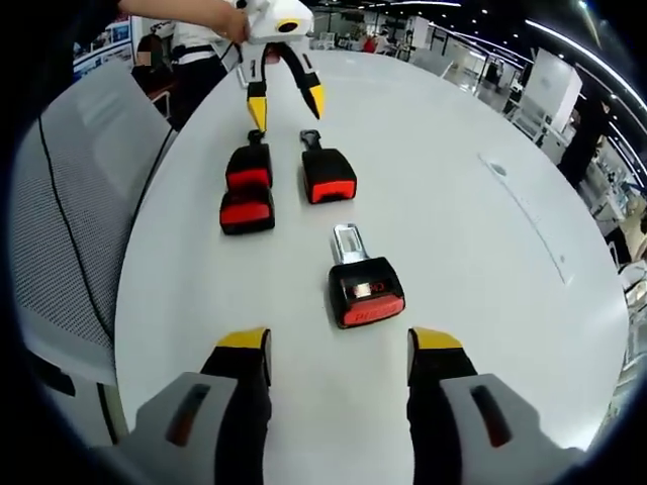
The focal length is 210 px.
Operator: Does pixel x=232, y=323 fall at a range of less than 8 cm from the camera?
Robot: no
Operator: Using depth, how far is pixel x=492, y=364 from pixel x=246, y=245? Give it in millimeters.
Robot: about 265 mm
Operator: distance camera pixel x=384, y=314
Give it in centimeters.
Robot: about 14.6 cm
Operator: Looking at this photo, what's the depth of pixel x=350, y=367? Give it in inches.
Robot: about 5.4 in
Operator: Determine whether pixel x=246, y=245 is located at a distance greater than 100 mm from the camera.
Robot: yes
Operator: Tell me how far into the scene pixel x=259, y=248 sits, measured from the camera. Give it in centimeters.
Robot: about 19.0 cm
